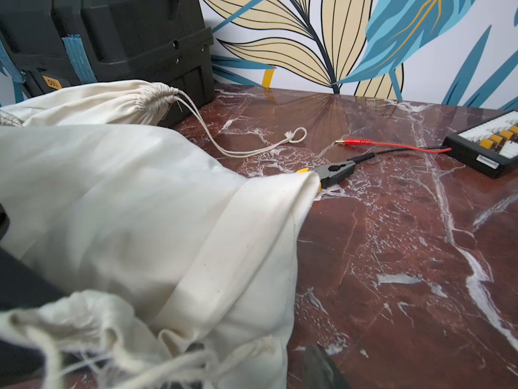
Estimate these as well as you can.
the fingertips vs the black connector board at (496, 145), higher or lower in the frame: lower
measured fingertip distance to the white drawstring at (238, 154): 0.295 metres
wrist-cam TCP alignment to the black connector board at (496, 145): right by 0.277 metres, up by 0.029 metres
